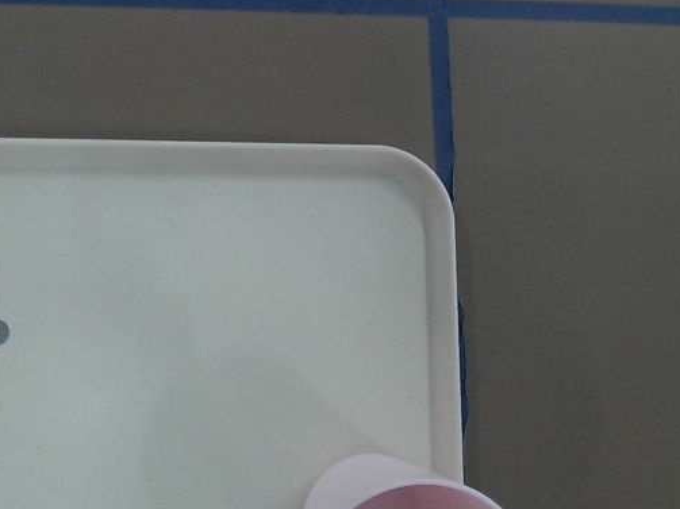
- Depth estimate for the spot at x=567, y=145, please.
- roughly 30.7 cm
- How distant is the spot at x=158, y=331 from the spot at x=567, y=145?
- roughly 21.0 cm
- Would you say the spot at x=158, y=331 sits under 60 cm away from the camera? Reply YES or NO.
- YES
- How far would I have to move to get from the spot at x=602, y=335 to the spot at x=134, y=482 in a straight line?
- roughly 22.1 cm
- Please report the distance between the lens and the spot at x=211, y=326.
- roughly 27.1 cm
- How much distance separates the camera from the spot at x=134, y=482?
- roughly 26.0 cm
